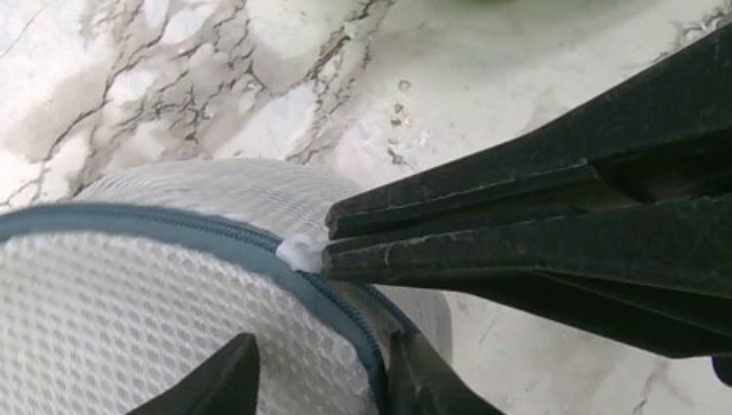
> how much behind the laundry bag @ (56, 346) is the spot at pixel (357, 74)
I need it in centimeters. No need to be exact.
19
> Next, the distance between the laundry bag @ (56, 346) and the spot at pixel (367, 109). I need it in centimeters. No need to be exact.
21
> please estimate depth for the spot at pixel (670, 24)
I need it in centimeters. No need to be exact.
37
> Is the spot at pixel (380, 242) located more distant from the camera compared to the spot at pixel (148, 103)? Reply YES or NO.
NO
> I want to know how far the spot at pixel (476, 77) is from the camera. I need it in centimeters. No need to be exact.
35
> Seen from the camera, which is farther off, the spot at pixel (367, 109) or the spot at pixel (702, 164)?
spot at pixel (367, 109)
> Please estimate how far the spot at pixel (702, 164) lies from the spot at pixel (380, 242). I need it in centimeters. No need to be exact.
5
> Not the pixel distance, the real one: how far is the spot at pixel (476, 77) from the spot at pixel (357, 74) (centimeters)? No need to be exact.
6
